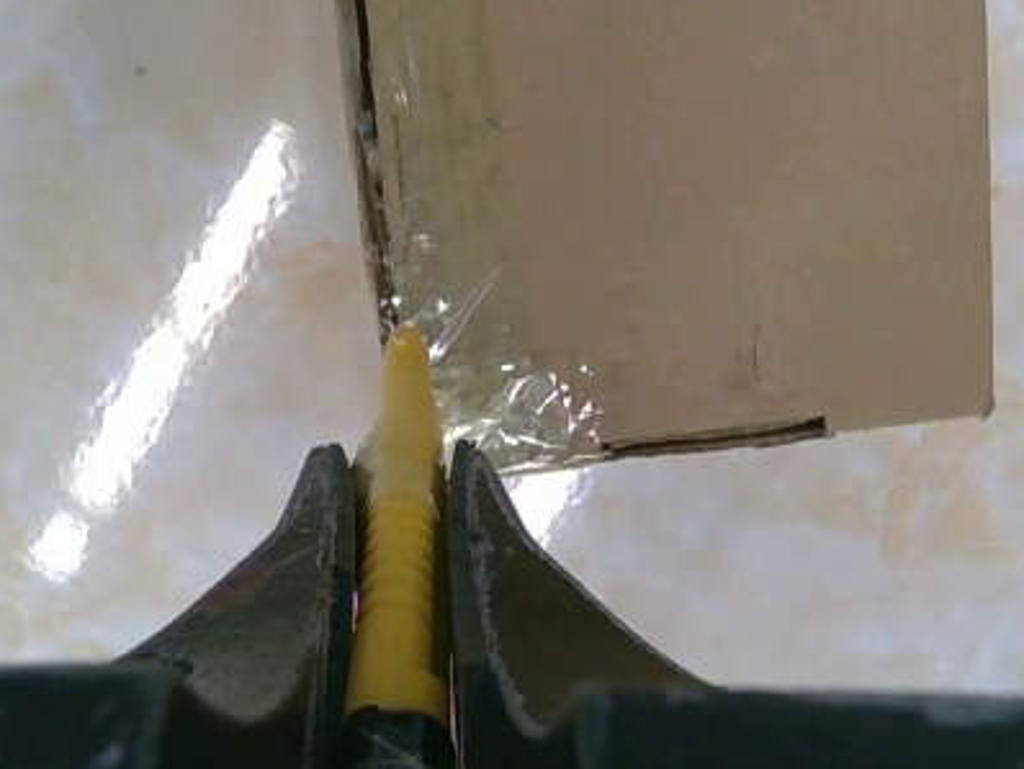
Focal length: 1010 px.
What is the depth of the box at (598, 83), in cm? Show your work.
Real size ≈ 13.3 cm
Edges: (357, 89), (984, 74)
Size in the image = √((984 - 357)² + (89 - 74)²) = 627 px
Distance from the camera = focal length · real size / size in the image = 1010 · 13.3 / 627 = 21.4 cm
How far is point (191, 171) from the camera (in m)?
0.23
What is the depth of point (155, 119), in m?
0.23
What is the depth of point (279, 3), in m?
0.23
